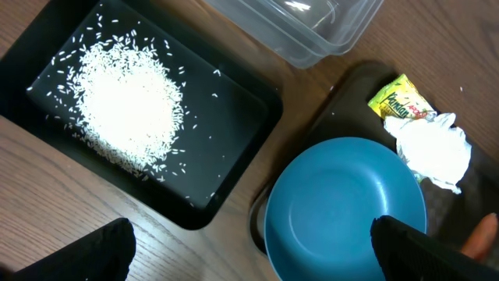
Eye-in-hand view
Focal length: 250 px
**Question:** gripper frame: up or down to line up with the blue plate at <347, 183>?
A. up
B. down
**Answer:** B

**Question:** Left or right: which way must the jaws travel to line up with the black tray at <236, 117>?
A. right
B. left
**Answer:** B

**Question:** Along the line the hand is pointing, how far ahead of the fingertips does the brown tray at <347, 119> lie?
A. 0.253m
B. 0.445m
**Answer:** A

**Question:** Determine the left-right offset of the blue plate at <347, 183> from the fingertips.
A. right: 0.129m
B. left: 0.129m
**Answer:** A

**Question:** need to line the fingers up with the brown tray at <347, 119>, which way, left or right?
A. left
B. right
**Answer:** B

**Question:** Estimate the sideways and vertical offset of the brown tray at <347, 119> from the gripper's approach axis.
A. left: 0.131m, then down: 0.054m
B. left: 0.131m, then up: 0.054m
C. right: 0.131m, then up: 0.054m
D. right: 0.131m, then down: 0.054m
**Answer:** D

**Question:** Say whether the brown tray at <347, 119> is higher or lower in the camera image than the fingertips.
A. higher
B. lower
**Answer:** A

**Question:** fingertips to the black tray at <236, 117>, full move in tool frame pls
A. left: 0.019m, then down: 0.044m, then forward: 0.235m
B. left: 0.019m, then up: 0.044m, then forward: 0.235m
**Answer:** A

